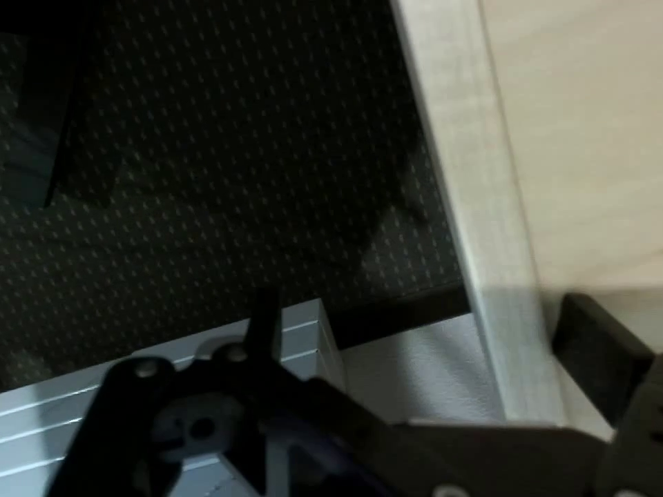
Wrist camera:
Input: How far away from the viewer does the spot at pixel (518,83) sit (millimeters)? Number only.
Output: 143
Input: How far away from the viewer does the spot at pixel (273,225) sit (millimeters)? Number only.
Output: 905
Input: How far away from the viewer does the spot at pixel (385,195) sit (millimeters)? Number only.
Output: 881
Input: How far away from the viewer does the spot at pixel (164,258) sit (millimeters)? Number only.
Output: 931
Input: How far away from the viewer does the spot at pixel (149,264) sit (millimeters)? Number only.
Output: 936
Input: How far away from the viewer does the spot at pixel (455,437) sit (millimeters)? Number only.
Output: 94
